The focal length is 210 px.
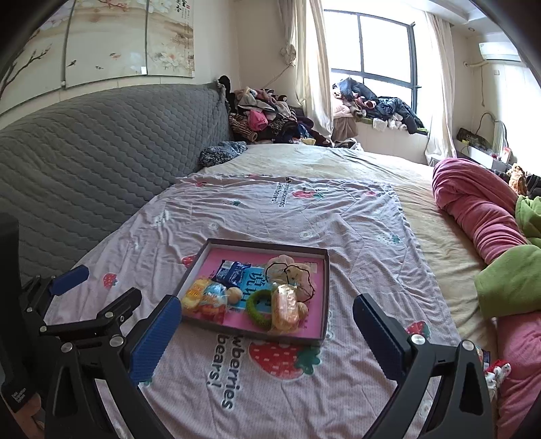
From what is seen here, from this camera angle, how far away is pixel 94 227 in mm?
577

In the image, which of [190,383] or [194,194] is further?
[194,194]

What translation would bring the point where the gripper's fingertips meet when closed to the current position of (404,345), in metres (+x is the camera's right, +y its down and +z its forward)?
(0.055, 0.008, -0.066)

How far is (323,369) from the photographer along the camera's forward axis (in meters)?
0.278

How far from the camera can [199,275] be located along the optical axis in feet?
1.525

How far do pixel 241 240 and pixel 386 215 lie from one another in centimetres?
47.6

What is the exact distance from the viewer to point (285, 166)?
108.3cm

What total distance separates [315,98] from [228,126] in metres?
1.168

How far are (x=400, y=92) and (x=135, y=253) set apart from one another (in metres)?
3.692

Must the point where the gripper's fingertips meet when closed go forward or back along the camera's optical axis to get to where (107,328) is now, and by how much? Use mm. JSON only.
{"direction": "back", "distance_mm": 29}

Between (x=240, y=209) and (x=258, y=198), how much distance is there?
92mm

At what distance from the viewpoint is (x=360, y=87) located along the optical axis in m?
2.141

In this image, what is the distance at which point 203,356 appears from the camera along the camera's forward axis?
309mm

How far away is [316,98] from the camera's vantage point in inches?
77.22

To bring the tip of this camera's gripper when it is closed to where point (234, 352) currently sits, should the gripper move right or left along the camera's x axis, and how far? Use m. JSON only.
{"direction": "left", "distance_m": 0.061}

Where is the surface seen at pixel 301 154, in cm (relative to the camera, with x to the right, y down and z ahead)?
(21.8, -54.8, 129.8)

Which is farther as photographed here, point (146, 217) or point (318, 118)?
point (318, 118)

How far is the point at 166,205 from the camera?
73.2 centimetres

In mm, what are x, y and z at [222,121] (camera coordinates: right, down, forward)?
(-367, -927, 1459)

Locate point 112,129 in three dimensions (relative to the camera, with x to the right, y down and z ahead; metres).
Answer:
(-0.656, -0.450, 0.597)

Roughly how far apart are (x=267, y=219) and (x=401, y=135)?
102.38 inches

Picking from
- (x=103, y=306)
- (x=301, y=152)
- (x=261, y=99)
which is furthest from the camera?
(x=261, y=99)

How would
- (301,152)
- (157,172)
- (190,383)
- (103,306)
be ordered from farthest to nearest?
(301,152), (157,172), (103,306), (190,383)

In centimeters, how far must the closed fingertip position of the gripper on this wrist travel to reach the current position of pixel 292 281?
28.0

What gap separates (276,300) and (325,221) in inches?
12.92

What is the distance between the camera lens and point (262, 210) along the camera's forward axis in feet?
2.174

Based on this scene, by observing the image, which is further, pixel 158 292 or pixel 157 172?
pixel 157 172
